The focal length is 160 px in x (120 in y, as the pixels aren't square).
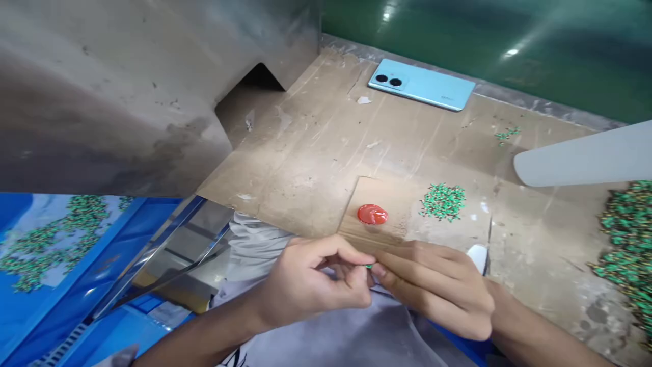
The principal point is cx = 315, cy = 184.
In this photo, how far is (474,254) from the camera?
222 mm

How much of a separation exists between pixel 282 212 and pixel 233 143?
0.166 metres

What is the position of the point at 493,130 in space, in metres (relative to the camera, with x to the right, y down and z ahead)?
(0.286, -0.116, 0.256)

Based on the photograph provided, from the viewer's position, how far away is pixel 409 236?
22.7cm

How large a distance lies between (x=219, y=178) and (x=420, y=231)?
317mm

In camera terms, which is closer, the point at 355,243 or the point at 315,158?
the point at 355,243

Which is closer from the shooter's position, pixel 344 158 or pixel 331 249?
pixel 331 249

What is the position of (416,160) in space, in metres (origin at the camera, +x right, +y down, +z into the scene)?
(0.158, -0.051, 0.249)

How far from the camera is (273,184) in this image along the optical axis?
243 millimetres

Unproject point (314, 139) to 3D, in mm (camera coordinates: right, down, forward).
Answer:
(-2, -97, 255)

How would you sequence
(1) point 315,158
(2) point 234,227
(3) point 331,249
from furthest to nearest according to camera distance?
(2) point 234,227 → (1) point 315,158 → (3) point 331,249

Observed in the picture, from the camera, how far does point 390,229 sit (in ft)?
0.742

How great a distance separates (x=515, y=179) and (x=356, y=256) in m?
0.303

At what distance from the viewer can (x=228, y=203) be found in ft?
0.784

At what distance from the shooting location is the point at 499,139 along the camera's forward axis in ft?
0.829

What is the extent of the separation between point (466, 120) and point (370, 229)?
28.2cm

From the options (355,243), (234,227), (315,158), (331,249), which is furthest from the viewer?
(234,227)

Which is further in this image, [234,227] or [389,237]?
[234,227]

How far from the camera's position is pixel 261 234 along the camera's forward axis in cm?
32.0

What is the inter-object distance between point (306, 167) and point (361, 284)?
0.192 meters

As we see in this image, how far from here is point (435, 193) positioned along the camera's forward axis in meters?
0.237

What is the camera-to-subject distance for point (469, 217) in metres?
0.231

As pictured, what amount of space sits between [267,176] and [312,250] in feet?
0.528
